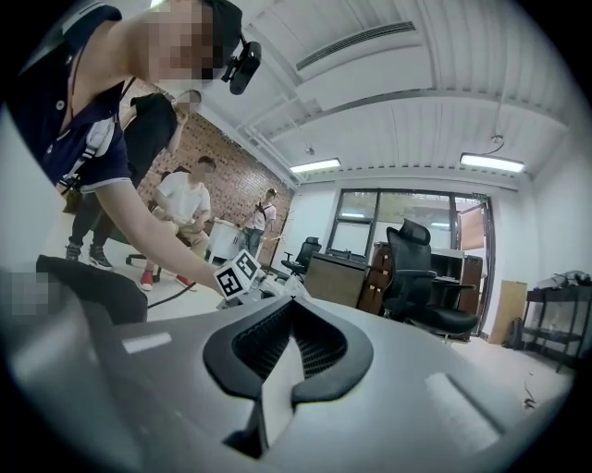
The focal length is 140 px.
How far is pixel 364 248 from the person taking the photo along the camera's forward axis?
9.080ft

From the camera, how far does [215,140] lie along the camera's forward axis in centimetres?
222.2

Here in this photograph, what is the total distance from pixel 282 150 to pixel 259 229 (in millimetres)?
2044

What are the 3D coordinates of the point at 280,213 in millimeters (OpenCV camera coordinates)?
(-408, -479, 3734)

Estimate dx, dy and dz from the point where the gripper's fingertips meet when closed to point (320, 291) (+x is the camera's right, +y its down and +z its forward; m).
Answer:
(0.332, 0.738, 1.632)

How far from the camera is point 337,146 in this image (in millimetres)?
2540

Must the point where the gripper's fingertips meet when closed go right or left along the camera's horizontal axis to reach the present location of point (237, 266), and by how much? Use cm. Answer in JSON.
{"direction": "left", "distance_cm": 10.9}

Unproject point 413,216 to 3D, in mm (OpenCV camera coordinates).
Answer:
(2442, -308, 2377)

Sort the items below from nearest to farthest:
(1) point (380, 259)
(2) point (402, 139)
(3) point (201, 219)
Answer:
1. (3) point (201, 219)
2. (1) point (380, 259)
3. (2) point (402, 139)

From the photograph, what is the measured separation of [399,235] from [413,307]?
2.056ft

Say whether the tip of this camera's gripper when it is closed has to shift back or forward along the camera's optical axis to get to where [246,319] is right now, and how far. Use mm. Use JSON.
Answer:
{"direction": "back", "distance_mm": 35}

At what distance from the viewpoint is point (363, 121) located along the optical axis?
1795 millimetres

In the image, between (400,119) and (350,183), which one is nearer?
(400,119)

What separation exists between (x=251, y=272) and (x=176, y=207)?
1.249 meters

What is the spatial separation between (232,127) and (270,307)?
342.4 cm

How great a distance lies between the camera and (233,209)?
9.215 feet

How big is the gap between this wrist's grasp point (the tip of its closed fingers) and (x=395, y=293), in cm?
103.3

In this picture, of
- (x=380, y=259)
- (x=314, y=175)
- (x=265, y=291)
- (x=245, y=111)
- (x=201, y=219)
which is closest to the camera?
(x=265, y=291)

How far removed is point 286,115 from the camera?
1.918m

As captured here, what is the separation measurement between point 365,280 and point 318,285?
60.9cm

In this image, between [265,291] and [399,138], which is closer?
[265,291]

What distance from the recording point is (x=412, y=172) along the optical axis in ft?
7.297

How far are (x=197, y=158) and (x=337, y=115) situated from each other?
246.2 centimetres

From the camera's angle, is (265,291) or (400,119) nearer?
(265,291)

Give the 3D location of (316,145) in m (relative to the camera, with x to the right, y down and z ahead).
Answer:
(0.445, -1.830, 2.676)

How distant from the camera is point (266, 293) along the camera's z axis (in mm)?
316

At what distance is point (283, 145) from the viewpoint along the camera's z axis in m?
2.897
